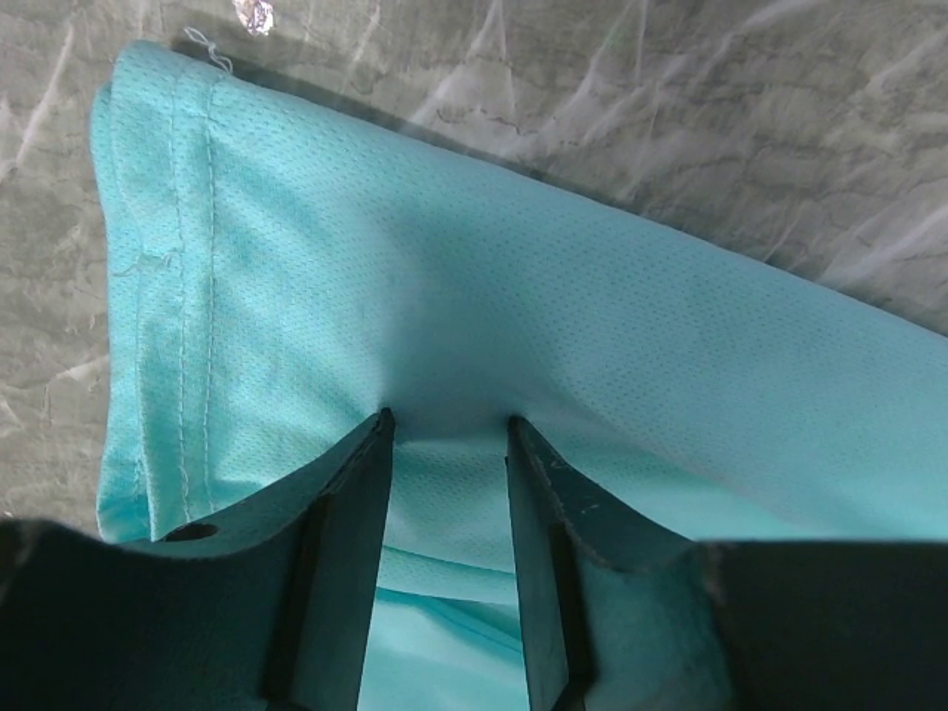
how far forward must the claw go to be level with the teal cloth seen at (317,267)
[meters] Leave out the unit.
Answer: 0.012
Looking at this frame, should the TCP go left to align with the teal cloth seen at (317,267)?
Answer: yes
